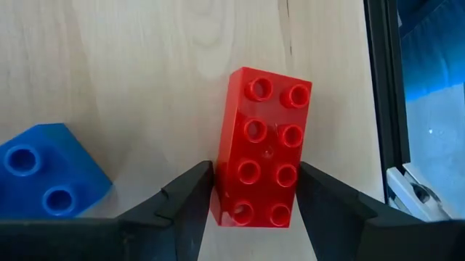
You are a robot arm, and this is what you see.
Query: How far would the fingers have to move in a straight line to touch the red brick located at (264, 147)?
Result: About 2.3 cm straight-line.
